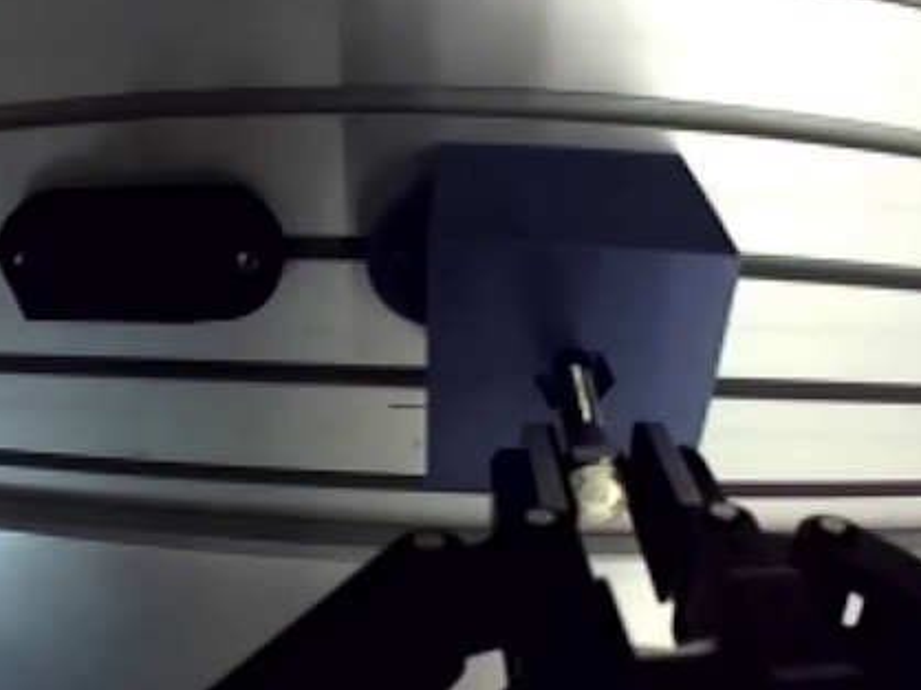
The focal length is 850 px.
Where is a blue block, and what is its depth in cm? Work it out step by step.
Position in the image: (507, 316)
Endpoints: (422, 325), (741, 259)
Span in pixels = sqrt((741 - 422)**2 + (325 - 259)**2) = 326 px
Physical span ~ 7.9 cm
Distance = focal length * physical span / span in pixels = 850 * 7.9 / 326 = 20.6 cm
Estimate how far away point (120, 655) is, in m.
0.389
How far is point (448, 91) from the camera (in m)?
0.246
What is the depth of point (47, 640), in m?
0.388
